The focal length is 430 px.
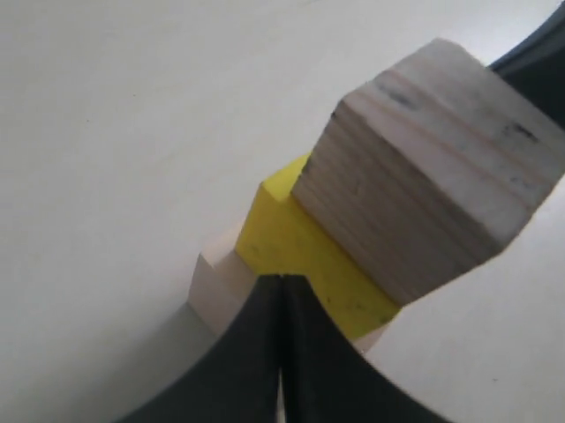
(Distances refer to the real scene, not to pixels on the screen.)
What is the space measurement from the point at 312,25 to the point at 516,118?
326mm

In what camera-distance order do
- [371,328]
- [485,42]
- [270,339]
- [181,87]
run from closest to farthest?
1. [270,339]
2. [371,328]
3. [181,87]
4. [485,42]

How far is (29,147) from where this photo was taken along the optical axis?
280mm

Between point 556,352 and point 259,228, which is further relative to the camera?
point 556,352

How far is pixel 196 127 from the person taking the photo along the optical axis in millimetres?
319

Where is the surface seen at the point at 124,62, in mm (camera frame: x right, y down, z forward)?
(-120, -100, 336)

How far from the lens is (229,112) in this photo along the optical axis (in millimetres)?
334

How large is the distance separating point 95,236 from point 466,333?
24.5cm

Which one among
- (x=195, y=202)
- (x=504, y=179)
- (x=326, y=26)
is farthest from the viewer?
(x=326, y=26)

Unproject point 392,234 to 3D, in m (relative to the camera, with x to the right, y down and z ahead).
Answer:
(0.030, 0.012, 0.118)

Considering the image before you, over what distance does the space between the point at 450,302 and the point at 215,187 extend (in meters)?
0.179

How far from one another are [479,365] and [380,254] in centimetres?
20.8

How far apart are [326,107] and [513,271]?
0.625 ft

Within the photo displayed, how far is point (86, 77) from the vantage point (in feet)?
1.049

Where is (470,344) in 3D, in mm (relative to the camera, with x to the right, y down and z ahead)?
(124, 100, 288)

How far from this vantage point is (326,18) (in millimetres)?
422

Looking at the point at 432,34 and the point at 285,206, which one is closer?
the point at 285,206

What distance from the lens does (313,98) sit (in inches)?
14.30

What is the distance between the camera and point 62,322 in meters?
0.235

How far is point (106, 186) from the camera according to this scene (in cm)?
27.9

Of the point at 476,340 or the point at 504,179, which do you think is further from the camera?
the point at 476,340

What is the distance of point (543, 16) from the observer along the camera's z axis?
0.532 meters

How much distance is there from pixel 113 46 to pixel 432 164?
311 millimetres
